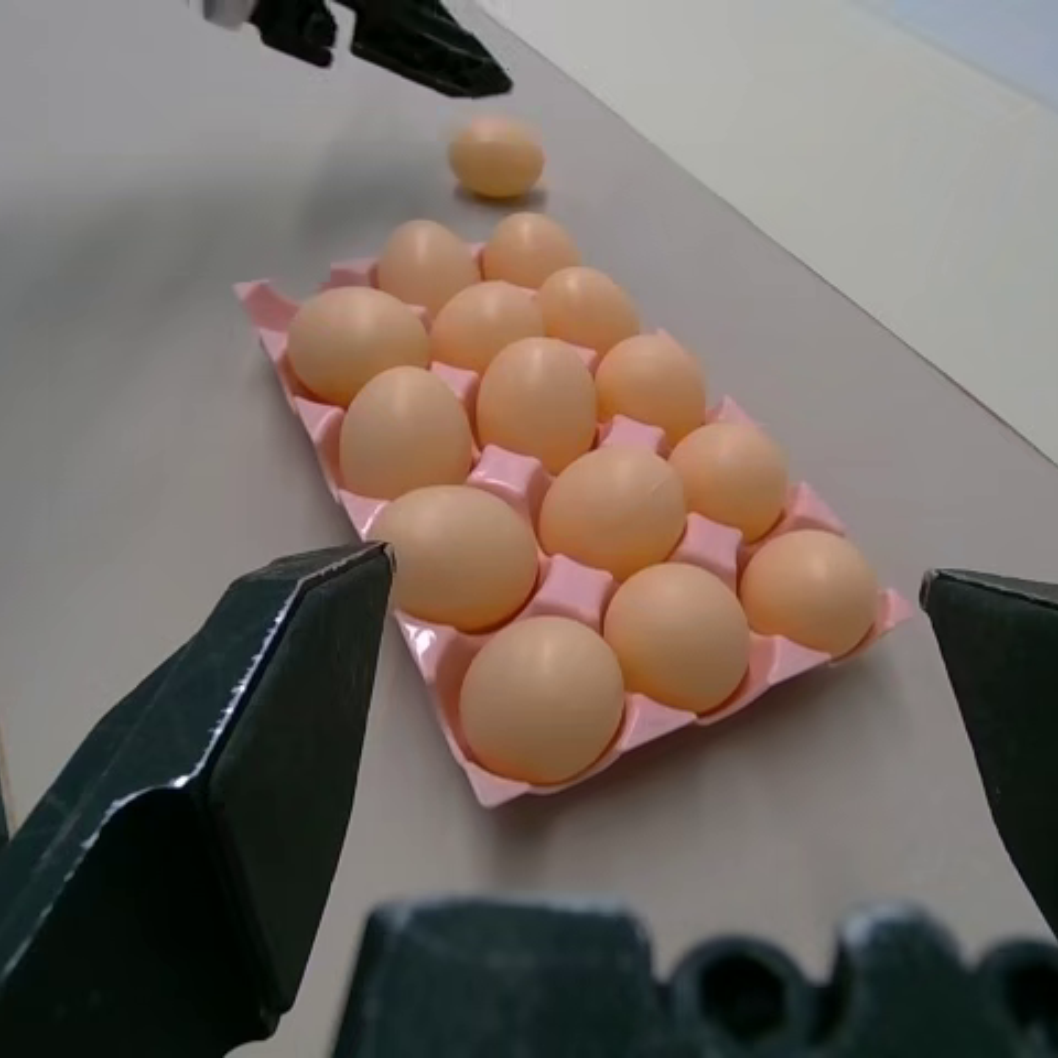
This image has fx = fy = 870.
Which has more distance from the camera: the pale pink carton located at (x=267, y=300) or the loose egg located at (x=494, y=157)?
A: the pale pink carton B: the loose egg
B
The loose egg located at (x=494, y=157): how wide?
A: 7.3 cm B: 3.2 cm C: 4.9 cm D: 11.0 cm
C
